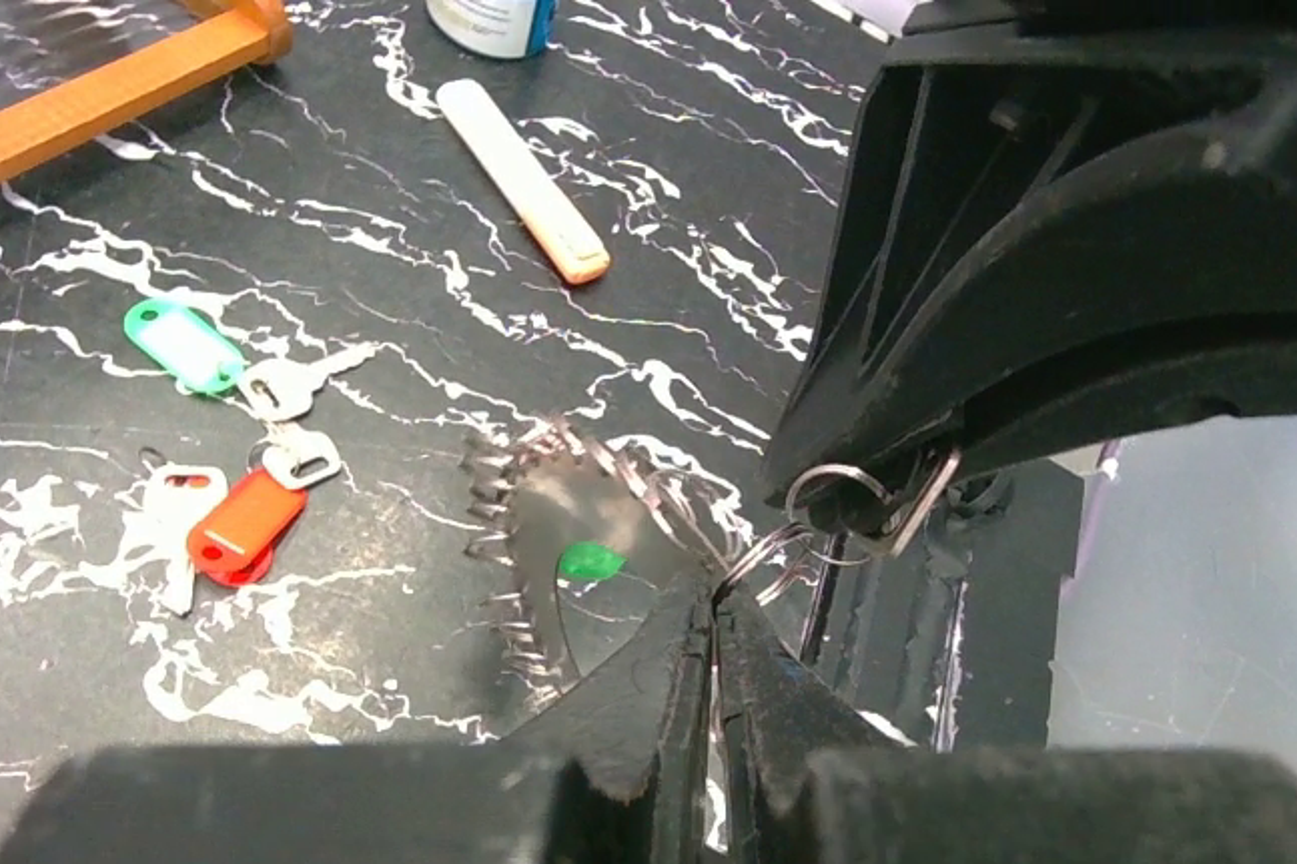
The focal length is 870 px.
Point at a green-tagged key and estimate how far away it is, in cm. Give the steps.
Position in the image: (165, 329)
Edge pixels: (164, 368), (206, 319)
Apparent size = √((206 − 164)² + (368 − 319)²) = 65 px
True size ≈ 2.4 cm
Depth = focal length × true size / apparent size = 870 × 2.4 / 65 = 32.1 cm
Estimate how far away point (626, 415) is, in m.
0.384
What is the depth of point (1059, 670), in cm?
41.5
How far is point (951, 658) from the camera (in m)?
0.395
